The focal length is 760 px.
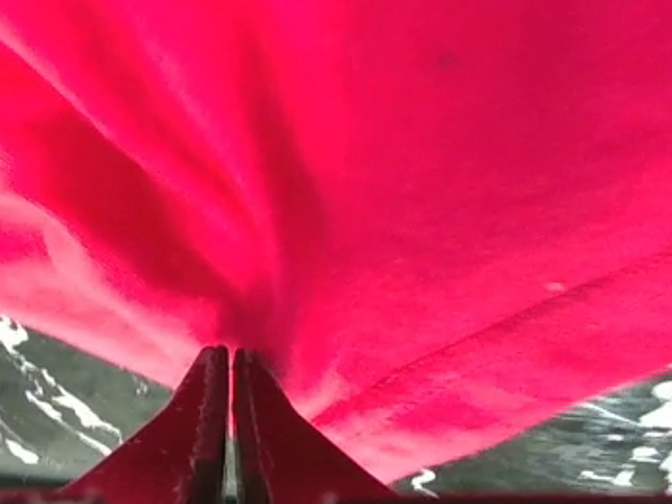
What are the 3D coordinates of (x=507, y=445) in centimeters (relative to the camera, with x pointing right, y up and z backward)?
(4.0, -4.5, -18.2)

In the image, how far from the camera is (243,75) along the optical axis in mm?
113

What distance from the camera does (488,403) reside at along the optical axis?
6.00 inches

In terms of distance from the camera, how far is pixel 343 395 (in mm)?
154

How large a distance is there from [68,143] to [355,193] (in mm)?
51

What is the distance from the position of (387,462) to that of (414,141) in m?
0.077

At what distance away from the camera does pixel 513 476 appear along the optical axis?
193 mm

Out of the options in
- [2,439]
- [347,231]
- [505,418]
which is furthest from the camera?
[2,439]

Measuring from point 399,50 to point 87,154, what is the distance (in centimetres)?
5.7

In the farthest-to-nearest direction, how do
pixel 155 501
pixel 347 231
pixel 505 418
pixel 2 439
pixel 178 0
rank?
pixel 2 439 → pixel 505 418 → pixel 347 231 → pixel 178 0 → pixel 155 501

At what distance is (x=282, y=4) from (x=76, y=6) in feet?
0.105

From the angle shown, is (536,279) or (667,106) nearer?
(667,106)

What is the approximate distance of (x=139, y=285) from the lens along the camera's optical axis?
13.9 cm

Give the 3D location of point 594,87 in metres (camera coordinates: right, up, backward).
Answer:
(0.036, 0.023, -0.111)

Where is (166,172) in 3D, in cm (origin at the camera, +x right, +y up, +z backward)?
(-2.9, 1.4, -12.8)

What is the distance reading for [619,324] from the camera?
13.7 centimetres

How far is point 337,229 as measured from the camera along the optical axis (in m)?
0.129

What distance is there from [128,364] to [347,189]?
0.239ft

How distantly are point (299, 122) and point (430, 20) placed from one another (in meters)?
0.025

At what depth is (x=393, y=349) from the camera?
146 millimetres

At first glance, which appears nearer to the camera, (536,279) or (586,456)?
(536,279)

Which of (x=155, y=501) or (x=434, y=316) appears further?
(x=434, y=316)

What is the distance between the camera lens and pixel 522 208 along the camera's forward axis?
12.5 cm
